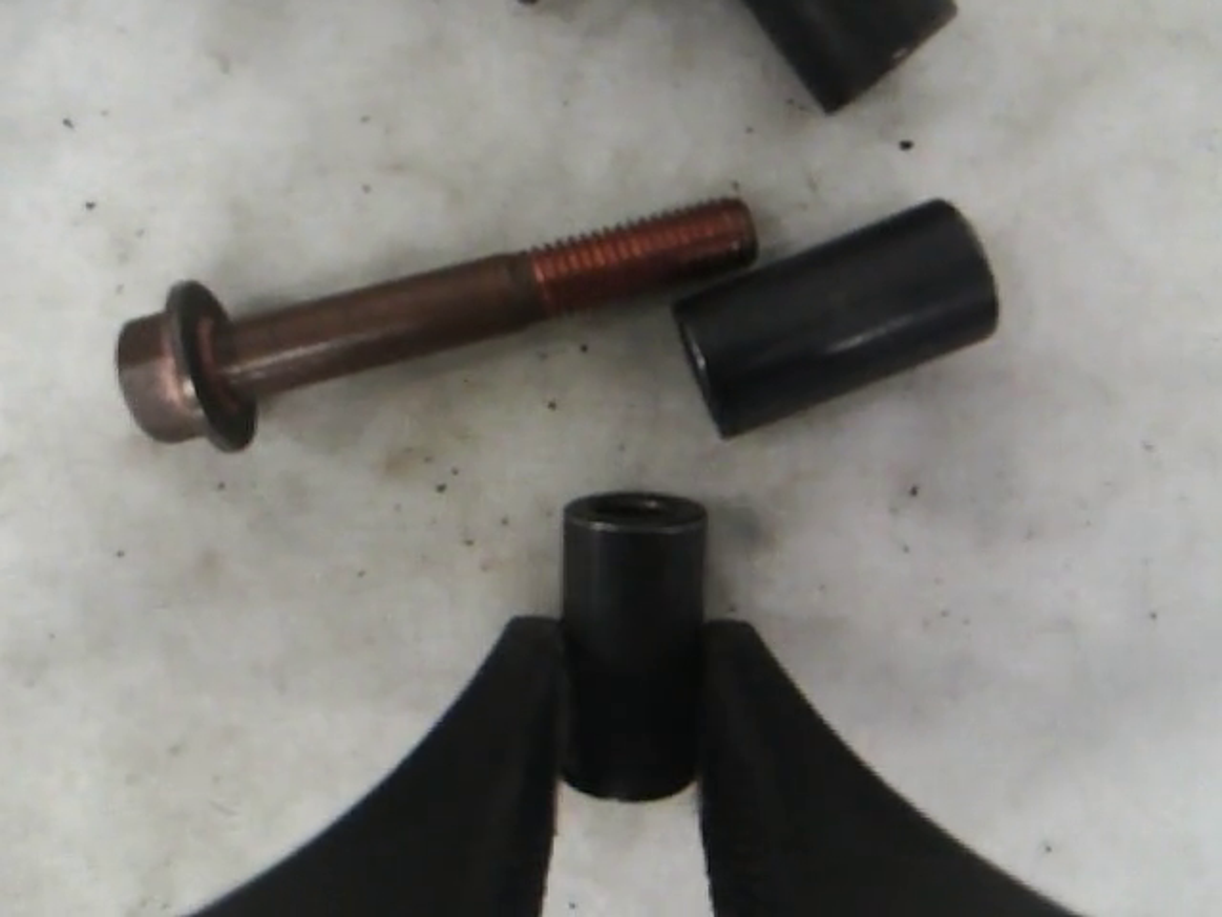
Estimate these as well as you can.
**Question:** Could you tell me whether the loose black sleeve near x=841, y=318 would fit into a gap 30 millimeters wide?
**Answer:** Yes.

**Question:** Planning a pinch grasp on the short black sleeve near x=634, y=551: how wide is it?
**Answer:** About 16 millimeters.

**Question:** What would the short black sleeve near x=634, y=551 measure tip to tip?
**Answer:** About 35 millimeters.

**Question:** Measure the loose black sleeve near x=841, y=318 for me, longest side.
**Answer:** About 34 millimeters.

